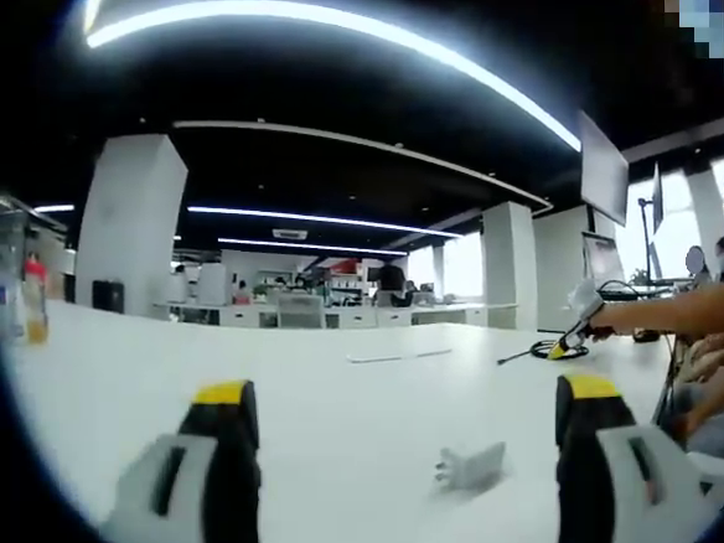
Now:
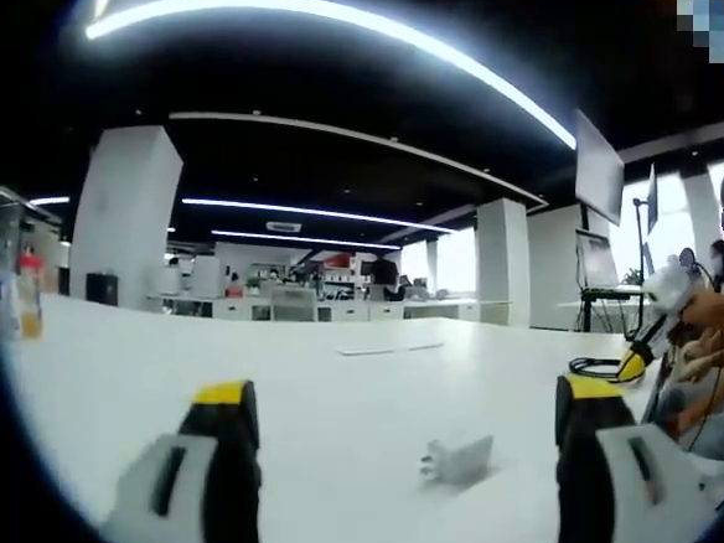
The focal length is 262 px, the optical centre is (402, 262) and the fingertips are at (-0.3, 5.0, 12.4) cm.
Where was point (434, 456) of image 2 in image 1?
[448, 463]
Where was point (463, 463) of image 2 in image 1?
[475, 469]
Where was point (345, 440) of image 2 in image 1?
[354, 447]
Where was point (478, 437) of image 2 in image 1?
[490, 444]
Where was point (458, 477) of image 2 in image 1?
[470, 483]
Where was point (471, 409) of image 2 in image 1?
[481, 415]
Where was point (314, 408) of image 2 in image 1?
[322, 415]
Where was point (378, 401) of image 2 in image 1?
[388, 408]
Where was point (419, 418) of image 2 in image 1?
[429, 424]
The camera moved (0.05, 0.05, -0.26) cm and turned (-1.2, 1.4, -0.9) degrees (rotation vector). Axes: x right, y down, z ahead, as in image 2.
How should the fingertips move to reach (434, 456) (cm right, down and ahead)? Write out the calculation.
In image 1: (448, 463)
Lens distortion: too large to triangulate
Depth by eye: about 16.7 cm
Right of the camera: about 2.6 cm
Down from the camera: about 15.7 cm
From the fingertips = (right, down, depth) - fingertips = (2.6, 15.7, 16.7) - (-0.3, 5.0, 12.4) = (2.9, 10.7, 4.3) cm
Is that point where the fingertips would close? no
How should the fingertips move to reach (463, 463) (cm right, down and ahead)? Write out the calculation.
In image 1: (475, 469)
Lens distortion: too large to triangulate
Depth by eye: about 15.6 cm
Right of the camera: about 4.7 cm
Down from the camera: about 15.7 cm
From the fingertips = (right, down, depth) - fingertips = (4.7, 15.7, 15.6) - (-0.3, 5.0, 12.4) = (5.0, 10.7, 3.2) cm
Is that point where the fingertips would close? no
